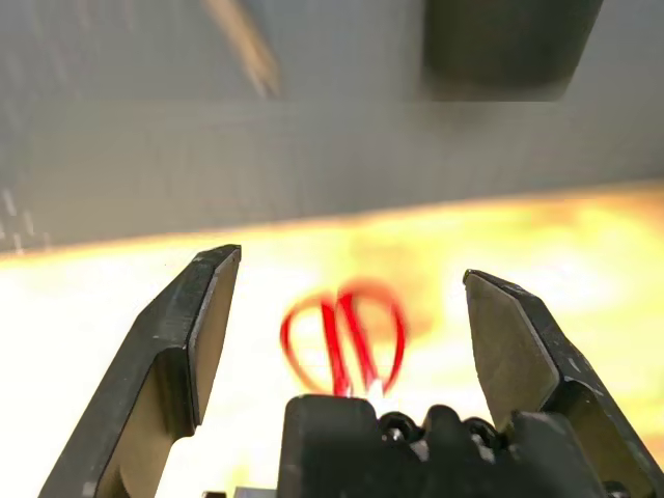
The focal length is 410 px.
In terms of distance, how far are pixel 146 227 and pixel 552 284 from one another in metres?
0.323

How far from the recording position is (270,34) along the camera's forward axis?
22.7 cm

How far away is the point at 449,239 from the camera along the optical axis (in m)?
0.363

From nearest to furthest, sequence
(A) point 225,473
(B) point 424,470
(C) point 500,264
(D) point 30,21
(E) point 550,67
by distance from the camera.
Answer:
(B) point 424,470, (E) point 550,67, (D) point 30,21, (A) point 225,473, (C) point 500,264

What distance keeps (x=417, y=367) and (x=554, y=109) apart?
212 millimetres

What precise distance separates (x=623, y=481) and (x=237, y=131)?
0.848ft

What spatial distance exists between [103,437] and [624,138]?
395mm

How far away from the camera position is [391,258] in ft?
1.174

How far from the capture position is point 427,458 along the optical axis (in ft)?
0.185

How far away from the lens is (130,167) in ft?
0.911

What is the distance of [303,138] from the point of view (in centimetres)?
28.1

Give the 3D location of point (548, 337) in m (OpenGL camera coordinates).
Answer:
(0.046, -0.018, -0.085)

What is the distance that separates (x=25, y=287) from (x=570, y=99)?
459 mm

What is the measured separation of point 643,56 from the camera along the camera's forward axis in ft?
0.890

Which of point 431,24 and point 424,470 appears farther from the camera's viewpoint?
point 431,24

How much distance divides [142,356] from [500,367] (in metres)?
0.081

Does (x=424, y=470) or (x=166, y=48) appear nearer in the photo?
(x=424, y=470)

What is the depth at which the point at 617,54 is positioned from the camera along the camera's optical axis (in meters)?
0.267

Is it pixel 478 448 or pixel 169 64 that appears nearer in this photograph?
pixel 478 448

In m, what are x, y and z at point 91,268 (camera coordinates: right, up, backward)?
(-0.201, -0.014, -0.344)

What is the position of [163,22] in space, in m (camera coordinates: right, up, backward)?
(-0.088, 0.121, -0.214)

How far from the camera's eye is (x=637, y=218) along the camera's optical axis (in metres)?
0.348

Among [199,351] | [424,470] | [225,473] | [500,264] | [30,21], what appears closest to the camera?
[424,470]
